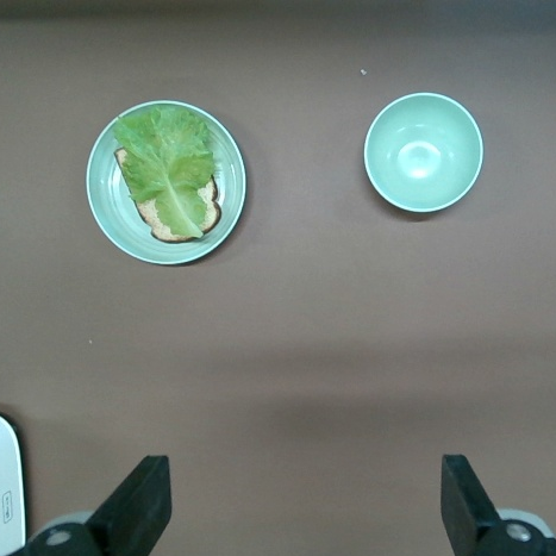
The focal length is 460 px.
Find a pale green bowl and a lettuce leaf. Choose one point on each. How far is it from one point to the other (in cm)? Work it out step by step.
Pale green bowl: at (423, 145), depth ≈ 56.5 cm
Lettuce leaf: at (169, 163), depth ≈ 55.2 cm
Offset in the image plane ≈ 30.8 cm
Depth offset = 56.5 - 55.2 = 1.3 cm
Straight-line distance = sqrt(offset in the image plane^2 + depth offset^2) = sqrt(30.8^2 + 1.3^2) = 30.8 cm
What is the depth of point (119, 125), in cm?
54.9
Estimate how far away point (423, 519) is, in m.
0.61
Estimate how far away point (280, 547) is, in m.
0.62
